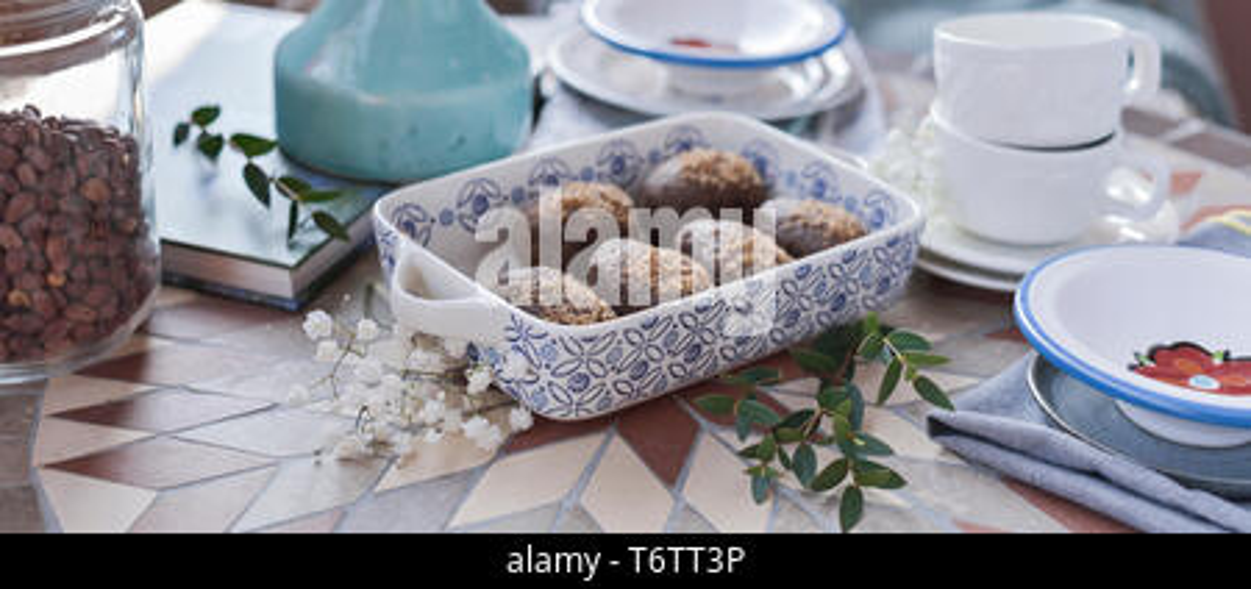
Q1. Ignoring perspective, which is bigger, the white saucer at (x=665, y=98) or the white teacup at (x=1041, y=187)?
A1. white saucer

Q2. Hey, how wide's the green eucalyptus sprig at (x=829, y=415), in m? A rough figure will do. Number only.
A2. 0.09

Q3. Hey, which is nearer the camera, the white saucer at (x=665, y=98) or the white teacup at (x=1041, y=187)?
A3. white teacup

